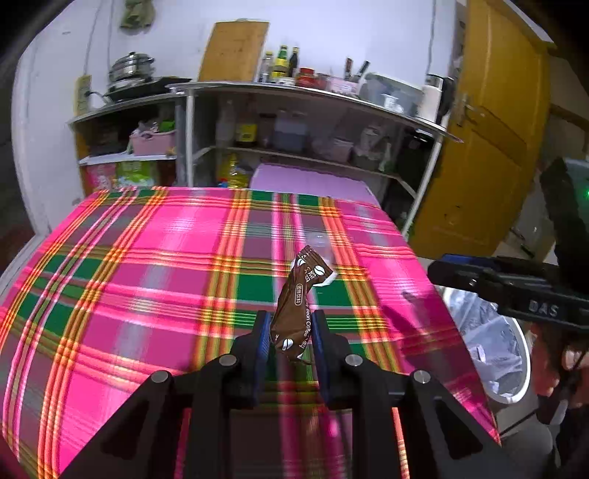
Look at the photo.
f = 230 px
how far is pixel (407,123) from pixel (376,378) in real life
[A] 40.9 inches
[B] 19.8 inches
[A] 40.9 inches
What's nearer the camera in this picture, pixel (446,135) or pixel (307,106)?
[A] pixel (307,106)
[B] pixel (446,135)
[B] pixel (446,135)
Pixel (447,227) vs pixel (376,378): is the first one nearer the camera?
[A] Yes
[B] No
[B] No
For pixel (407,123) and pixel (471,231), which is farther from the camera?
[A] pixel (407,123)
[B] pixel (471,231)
[B] pixel (471,231)
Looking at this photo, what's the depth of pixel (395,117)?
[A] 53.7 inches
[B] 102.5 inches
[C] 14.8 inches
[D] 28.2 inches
[D] 28.2 inches
